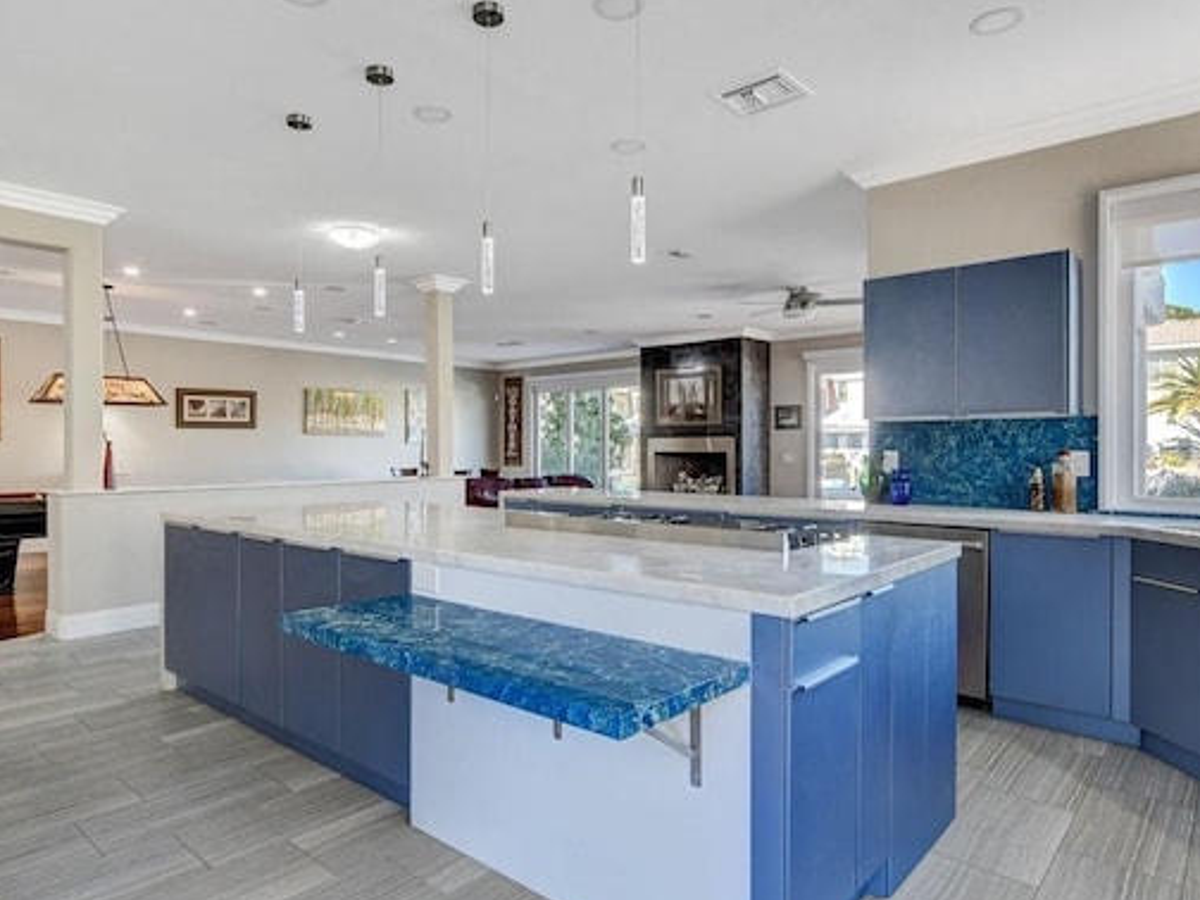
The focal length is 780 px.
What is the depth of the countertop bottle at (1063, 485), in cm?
349.2
